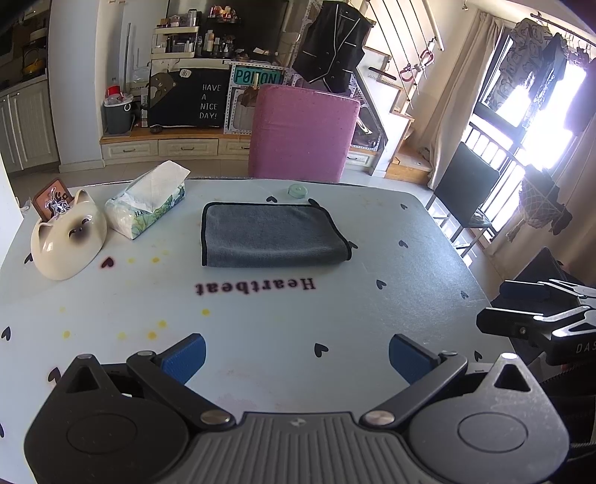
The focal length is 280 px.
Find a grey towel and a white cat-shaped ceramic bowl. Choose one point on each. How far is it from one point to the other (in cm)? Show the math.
Grey towel: at (238, 234), depth ≈ 54.9 cm
White cat-shaped ceramic bowl: at (65, 244), depth ≈ 35.3 cm
Offset in the image plane ≈ 28.3 cm
Depth offset = 54.9 − 35.3 = 19.6 cm
Total distance = √(offset in the image plane² + depth offset²) = √(28.3² + 19.6²) = 34.4 cm
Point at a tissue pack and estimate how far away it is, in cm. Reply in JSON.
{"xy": [156, 192], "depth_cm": 50.5}
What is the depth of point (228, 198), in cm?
63.2
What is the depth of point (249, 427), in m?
0.056
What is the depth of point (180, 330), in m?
0.402
